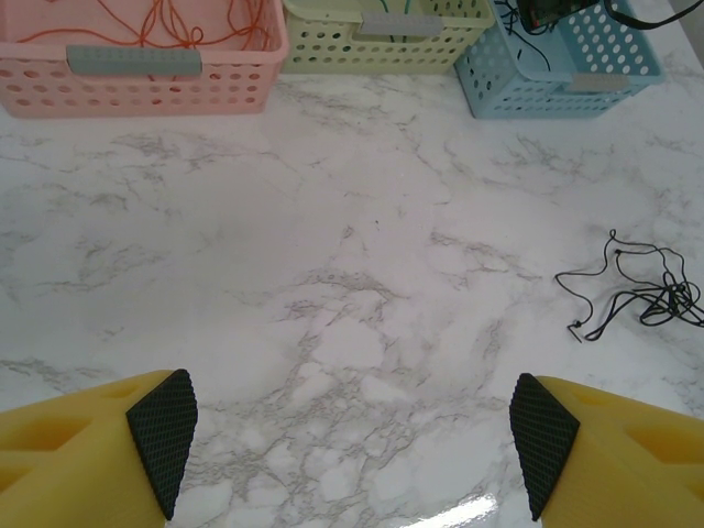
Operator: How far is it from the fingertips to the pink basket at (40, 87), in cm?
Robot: 32.6 centimeters
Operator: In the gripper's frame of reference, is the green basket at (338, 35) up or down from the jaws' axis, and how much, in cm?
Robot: up 6.4 centimeters
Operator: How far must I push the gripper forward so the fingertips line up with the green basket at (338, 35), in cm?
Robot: 35.8 centimeters
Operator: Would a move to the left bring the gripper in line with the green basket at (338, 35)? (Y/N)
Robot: Y
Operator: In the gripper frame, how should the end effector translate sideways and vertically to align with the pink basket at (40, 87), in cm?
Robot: left 21.8 centimeters / up 3.6 centimeters
